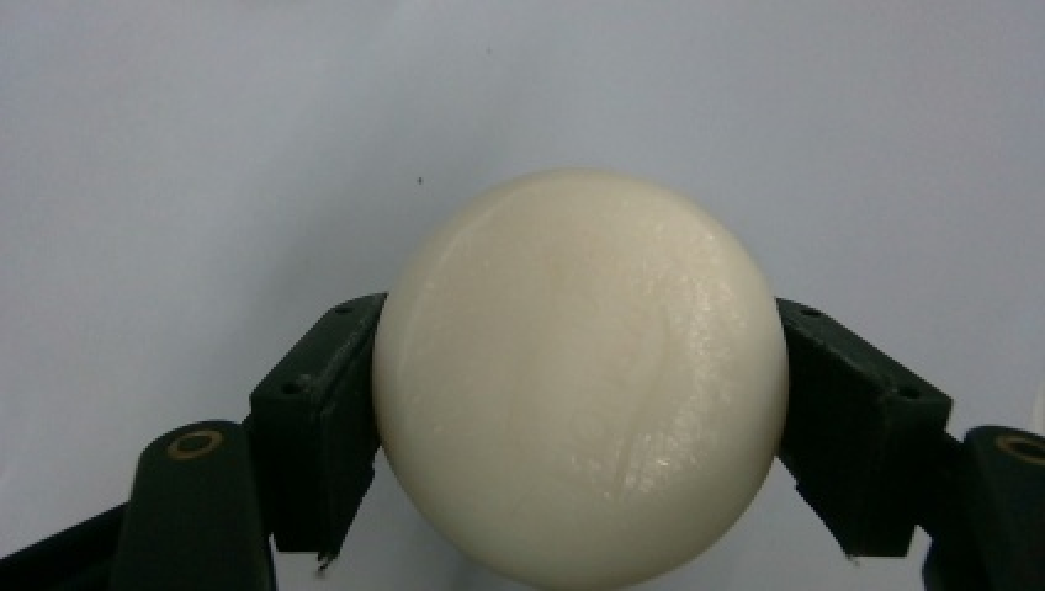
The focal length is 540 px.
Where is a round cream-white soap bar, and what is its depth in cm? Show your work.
Location: (582, 353)
Edges: (436, 233), (729, 526)
Apparent span = √((729 − 436)² + (526 − 233)²) = 414 px
Physical span ≈ 5.8 cm
Depth = focal length × physical span ÷ apparent span = 540 × 5.8 ÷ 414 = 7.6 cm
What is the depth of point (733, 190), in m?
0.15
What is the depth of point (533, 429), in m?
0.07
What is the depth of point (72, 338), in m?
0.14
